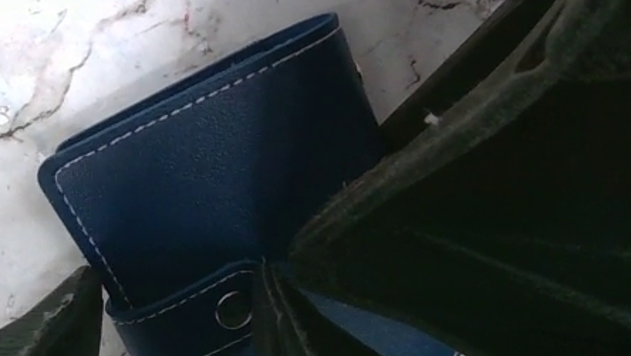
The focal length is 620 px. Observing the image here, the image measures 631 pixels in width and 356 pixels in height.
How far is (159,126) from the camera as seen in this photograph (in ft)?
0.427

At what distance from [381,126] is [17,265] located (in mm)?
99

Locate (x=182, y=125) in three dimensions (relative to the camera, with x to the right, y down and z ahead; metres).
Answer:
(-0.029, -0.011, 0.132)

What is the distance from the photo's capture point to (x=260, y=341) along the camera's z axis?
4.84 inches

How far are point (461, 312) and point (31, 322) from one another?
0.252 feet

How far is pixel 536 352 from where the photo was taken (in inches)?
4.34

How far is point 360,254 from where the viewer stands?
123 millimetres

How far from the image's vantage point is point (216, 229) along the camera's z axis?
0.460 ft

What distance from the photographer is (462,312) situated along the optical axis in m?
0.118

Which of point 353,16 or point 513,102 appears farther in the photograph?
point 353,16

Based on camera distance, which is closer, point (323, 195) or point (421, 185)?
point (421, 185)

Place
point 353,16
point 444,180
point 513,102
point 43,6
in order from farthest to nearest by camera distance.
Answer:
1. point 353,16
2. point 43,6
3. point 444,180
4. point 513,102

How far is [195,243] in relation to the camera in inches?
5.50

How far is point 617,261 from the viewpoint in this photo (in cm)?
9.5

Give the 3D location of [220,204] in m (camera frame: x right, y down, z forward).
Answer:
(-0.022, 0.006, 0.139)

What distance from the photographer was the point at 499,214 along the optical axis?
0.102 m

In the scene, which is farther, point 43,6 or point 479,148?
point 43,6

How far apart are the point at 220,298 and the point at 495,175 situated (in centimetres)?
7.1

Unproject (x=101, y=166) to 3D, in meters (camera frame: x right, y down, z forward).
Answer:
(-0.046, -0.003, 0.128)

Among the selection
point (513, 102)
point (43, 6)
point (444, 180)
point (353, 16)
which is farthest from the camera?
point (353, 16)

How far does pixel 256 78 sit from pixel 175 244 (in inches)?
1.64
